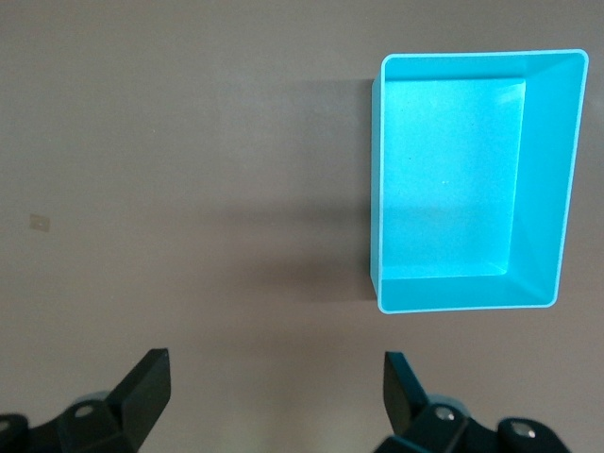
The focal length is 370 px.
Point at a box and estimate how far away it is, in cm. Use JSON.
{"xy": [542, 189], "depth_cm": 49.1}
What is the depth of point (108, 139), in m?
0.523
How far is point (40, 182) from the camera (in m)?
0.535
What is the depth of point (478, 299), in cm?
49.7
